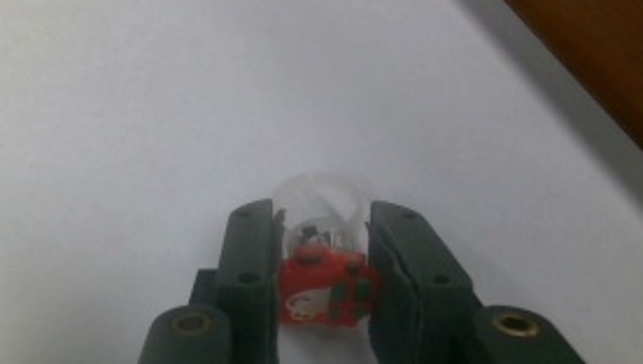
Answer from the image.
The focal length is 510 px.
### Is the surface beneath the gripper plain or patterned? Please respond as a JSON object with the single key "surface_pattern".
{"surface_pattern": "plain"}

### Depth to pixel (548, 96), please. (in cm) Tell me briefly.
About 14.0cm.

### What distance is the white table at (15, 106) from the camera at (cm)? Tell me briefly.
I'd estimate 13.1cm.

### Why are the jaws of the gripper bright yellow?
The jaws of the gripper are not bright yellow; they are dark grey.

### What depth does the camera see pixel (89, 85) at (cm)? Tell me briefly.
Estimated at 13.5cm.

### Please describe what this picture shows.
The picture shows a dark grey gripper with its two jaws around a small, partly clear object with a red printed section, above a pale surface with a brown area in the upper right corner.

